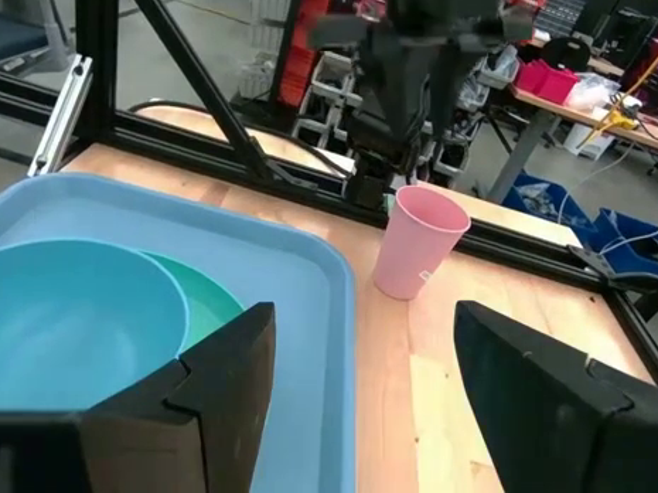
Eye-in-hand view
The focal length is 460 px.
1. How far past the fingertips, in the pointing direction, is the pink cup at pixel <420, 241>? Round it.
33 cm.
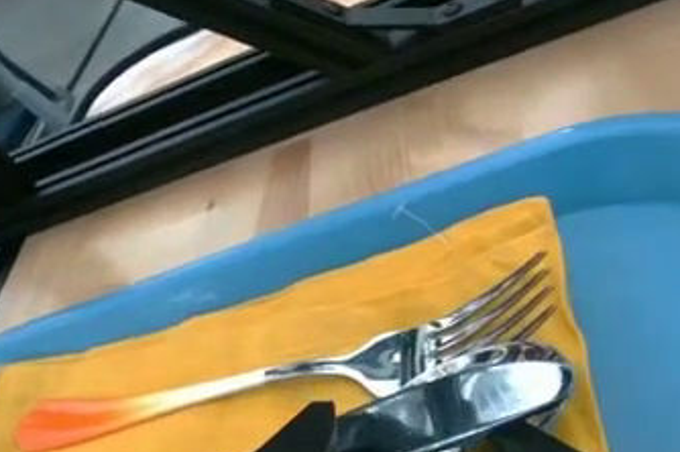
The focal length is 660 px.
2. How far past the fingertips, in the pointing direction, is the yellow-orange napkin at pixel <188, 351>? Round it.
12 cm.
